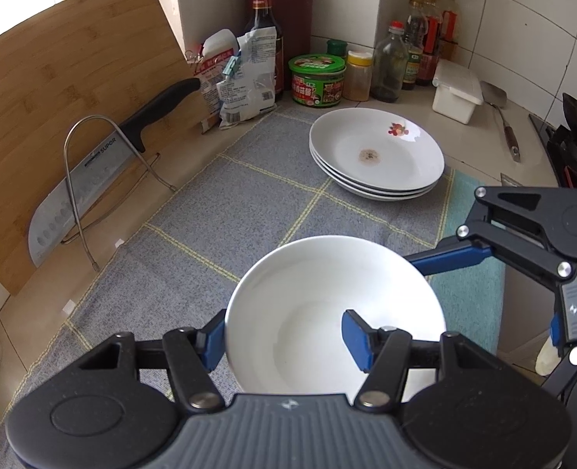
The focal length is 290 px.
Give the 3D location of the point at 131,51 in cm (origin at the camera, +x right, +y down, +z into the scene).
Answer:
(-19.1, -22.6, 26.2)

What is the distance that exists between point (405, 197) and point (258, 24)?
364 millimetres

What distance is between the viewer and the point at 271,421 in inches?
1.93

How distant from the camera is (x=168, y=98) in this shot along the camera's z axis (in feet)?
0.99

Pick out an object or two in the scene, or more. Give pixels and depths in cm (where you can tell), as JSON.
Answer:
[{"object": "white box", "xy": [455, 91], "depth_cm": 44.8}, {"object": "cleaver", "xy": [99, 168], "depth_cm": 26.0}, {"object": "spatula", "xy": [502, 117], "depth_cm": 51.5}, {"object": "bamboo cutting board", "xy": [60, 102], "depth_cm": 21.0}, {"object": "white bowl", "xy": [331, 296], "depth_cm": 16.2}, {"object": "wire rack", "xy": [67, 170]}]

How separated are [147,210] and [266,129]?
22.2 centimetres

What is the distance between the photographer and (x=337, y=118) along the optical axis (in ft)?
1.27

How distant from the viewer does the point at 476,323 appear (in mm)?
239

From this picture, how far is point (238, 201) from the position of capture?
0.34 m

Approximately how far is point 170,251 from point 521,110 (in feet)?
3.40

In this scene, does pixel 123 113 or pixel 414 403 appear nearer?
pixel 414 403

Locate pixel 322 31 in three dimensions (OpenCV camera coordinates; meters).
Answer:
(0.071, -0.426, 0.495)

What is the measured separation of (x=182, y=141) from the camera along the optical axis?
16.88 inches

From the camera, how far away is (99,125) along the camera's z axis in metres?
0.25

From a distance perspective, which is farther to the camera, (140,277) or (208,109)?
(208,109)

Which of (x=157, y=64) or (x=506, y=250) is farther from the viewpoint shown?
(x=157, y=64)

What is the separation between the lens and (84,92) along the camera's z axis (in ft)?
0.76

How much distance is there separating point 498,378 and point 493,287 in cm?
27.7
